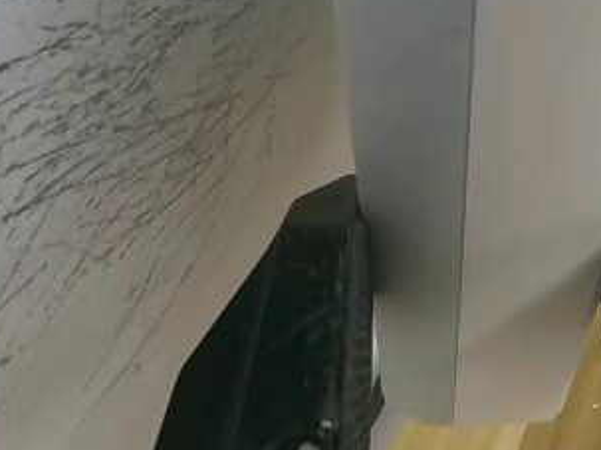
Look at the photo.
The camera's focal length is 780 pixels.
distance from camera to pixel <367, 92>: 6.8 cm
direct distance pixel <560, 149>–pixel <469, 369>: 4.0 cm
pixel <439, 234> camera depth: 8.0 cm
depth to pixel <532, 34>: 6.0 cm
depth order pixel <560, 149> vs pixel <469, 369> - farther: pixel <469, 369>
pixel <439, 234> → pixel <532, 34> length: 2.6 cm
